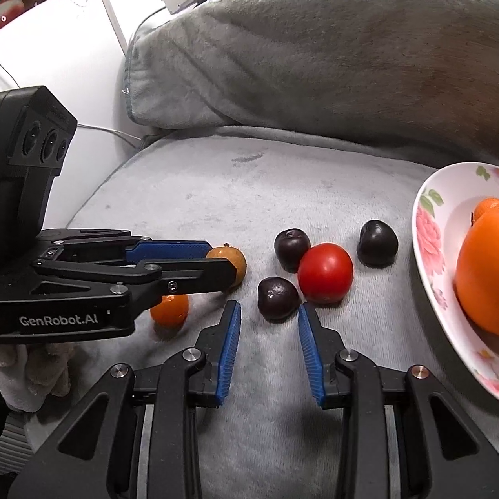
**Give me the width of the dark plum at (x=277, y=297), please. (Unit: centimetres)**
2.4

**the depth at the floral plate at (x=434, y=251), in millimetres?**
109

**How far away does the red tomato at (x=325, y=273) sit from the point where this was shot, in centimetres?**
11.8

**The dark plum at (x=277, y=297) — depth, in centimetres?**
12.5

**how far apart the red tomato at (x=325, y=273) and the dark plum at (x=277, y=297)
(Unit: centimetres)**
2.8

